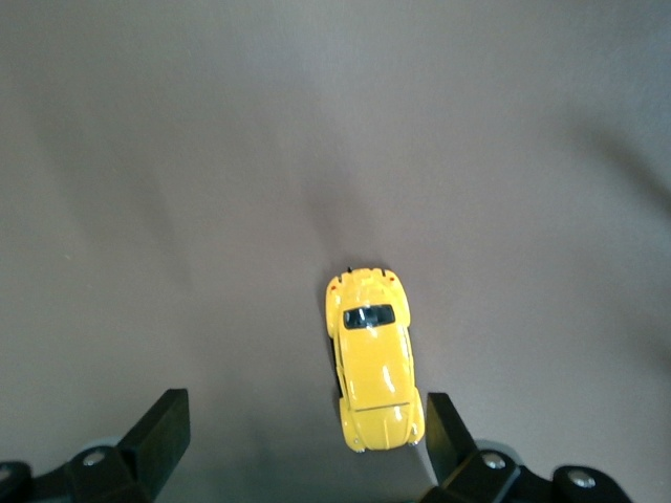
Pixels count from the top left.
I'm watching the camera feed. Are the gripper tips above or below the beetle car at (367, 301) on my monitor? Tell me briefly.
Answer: The gripper tips appear below the beetle car at (367, 301) in the shot.
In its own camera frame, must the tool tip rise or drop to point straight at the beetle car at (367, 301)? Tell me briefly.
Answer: Up, in the camera frame.
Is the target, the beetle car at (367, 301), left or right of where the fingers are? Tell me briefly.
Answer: Hmm, right.
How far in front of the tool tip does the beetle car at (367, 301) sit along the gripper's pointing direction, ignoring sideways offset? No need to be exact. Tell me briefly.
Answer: 0.04 metres from the fingertips.
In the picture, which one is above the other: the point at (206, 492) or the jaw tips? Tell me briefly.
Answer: The jaw tips appear above the point at (206, 492) in the picture.
